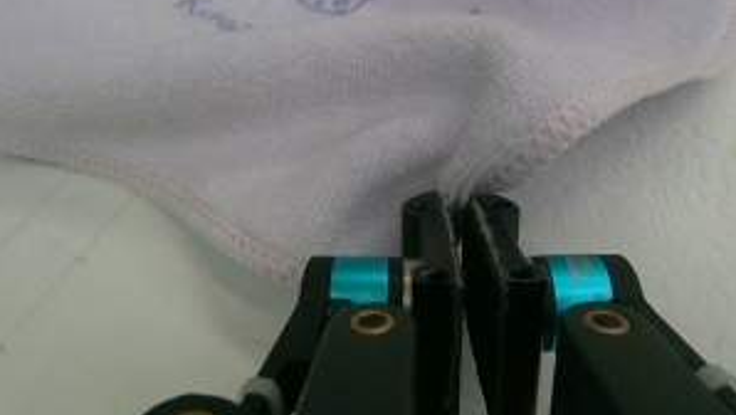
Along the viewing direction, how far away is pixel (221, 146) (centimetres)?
12.1 centimetres
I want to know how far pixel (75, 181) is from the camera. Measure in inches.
5.2 inches
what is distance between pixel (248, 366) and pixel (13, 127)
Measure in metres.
0.083 metres
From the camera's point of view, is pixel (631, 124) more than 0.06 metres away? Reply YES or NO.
YES
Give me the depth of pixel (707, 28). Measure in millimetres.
120 millimetres
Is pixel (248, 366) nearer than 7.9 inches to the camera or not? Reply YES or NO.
YES
